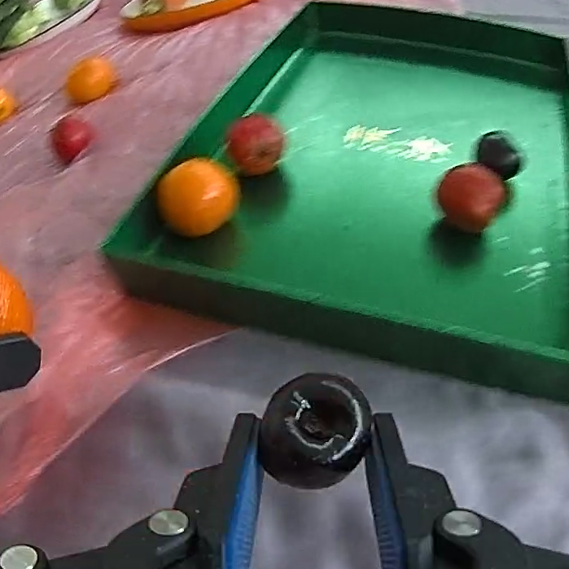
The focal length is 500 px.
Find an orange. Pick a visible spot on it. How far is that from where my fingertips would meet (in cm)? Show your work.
Where the fingertips would meet: pixel (316, 436), depth ≈ 12.9 cm
Orange: pixel (198, 194), depth ≈ 23.8 cm
Forward = object depth - fingertip depth = 23.8 - 12.9 = 10.9 cm
Right of the fingertips ≈ -5.7 cm
Down from the fingertips ≈ -8.7 cm
Straight-line distance = sqrt(forward^2 + right^2 + down^2) = sqrt(10.9^2 + (-5.7)^2 + (-8.7)^2) = 15.1 cm
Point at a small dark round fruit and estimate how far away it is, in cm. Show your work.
Position in the image: (316, 426)
Edges: (305, 488), (324, 374)
Apparent size = sqrt((324 - 305)^2 + (488 - 374)^2) = 116 px
True size ≈ 2.6 cm
Distance = focal length * true size / apparent size = 500 * 2.6 / 116 = 11.2 cm
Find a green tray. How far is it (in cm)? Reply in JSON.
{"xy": [334, 249], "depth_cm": 24.4}
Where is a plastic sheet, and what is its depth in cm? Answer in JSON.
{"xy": [35, 212], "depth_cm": 27.9}
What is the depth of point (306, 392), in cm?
10.9
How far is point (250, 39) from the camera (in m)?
0.381
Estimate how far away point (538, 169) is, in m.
0.272
